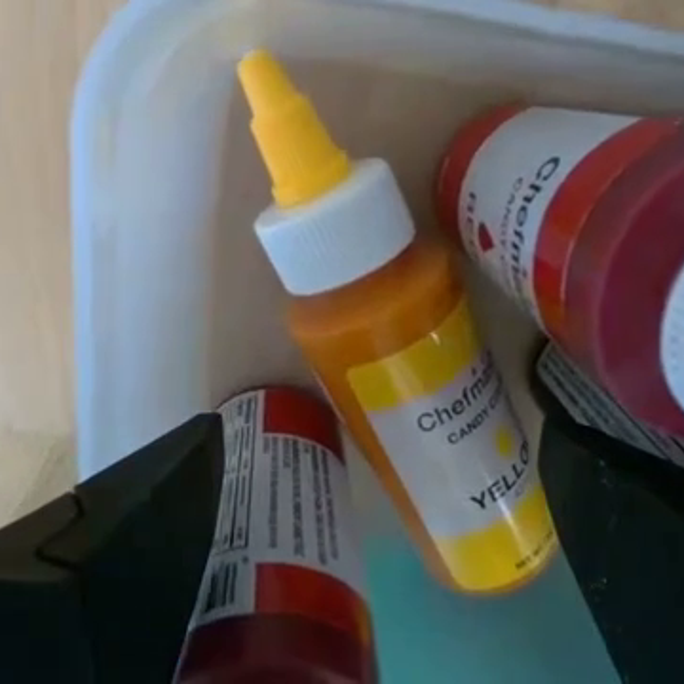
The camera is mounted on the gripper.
1. Spin the picture a full turn in its own plane. Which side of the yellow colouring bottle at (418,388) is the larger red bottle at (637,190) on then, right or left?
right
2. If the camera were focused on the yellow colouring bottle at (418,388), would switching to the larger red bottle at (637,190) mean focusing farther away?
no
3. Numbering the items starting from the image's right edge, which gets number 1, the yellow colouring bottle at (418,388) or the larger red bottle at (637,190)?
the larger red bottle
4. Switching sharp focus from the larger red bottle at (637,190) to the red-capped bottle at (276,513), should the focus distance move farther or nearer?
farther
5. If a loop walks image rows from top to bottom, which of the red-capped bottle at (276,513) or the larger red bottle at (637,190) does it hit first?
the larger red bottle
